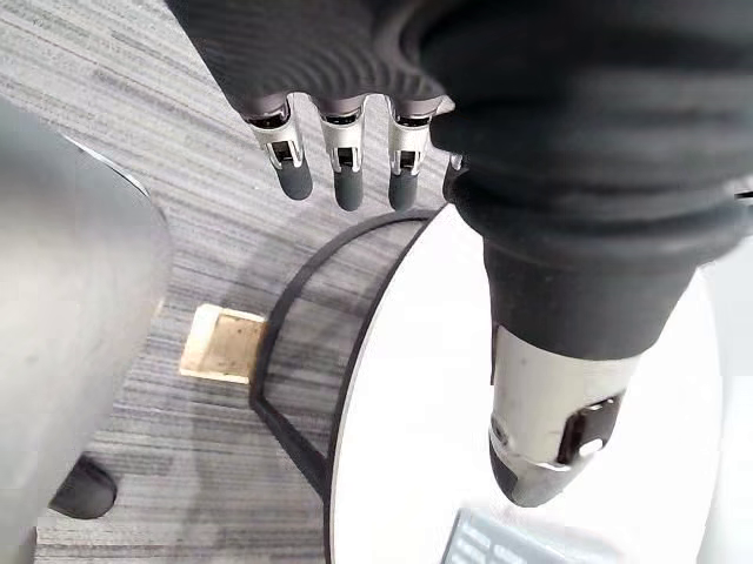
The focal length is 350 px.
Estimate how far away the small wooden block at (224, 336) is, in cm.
59.2
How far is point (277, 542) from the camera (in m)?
0.685
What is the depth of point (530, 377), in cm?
7.8
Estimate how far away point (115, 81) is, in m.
0.577
